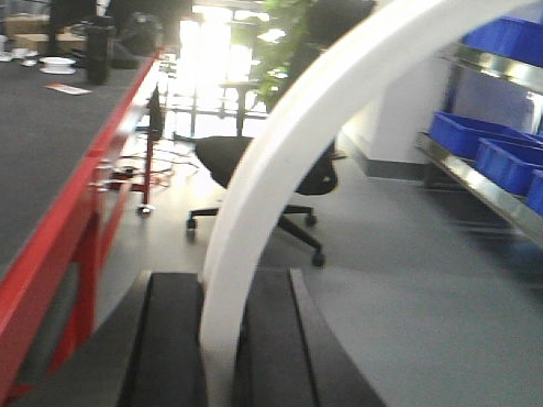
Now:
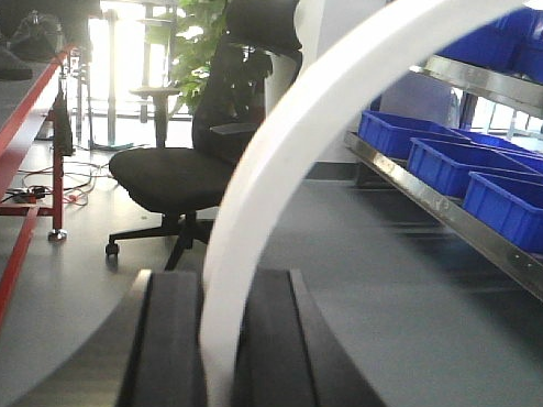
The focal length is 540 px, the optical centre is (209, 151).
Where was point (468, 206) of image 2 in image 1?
[531, 202]
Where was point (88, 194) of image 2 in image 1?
[170, 177]
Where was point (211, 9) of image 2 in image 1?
[293, 13]
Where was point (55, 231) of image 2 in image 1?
[142, 206]
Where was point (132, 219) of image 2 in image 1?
[210, 200]
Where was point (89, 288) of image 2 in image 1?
[172, 253]
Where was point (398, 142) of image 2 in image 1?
[468, 142]
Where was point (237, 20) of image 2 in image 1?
[316, 23]
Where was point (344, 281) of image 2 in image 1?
[406, 268]
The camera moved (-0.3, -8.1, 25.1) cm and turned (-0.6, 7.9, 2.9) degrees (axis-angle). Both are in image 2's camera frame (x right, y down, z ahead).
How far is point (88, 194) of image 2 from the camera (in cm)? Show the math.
Match in image 1: (170, 177)
Lens distortion: small
Without the rotation = (170, 177) rotated by (0.6, -7.9, -2.9) degrees = (95, 176)
Shift in y = 176 - 194 = -18 px
Pixels from centre = 176 - 151 = 25 px
Depth = (focal length · move down - pixels from centre · move ahead) / shift = (540 · (-8.1) - 25 · 25.1) / (-18) = (-4374 - 627.5) / (-18) = -5001.5 / (-18) = 277.9 cm
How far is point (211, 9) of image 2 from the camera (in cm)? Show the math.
Match in image 1: (293, 13)
Lens distortion: small
Without the rotation = (293, 13) rotated by (0.6, -7.9, -2.9) degrees = (211, 6)
Shift in y = 6 - 9 = -3 px, too small to triangulate
Depth ≈ 312.3 cm
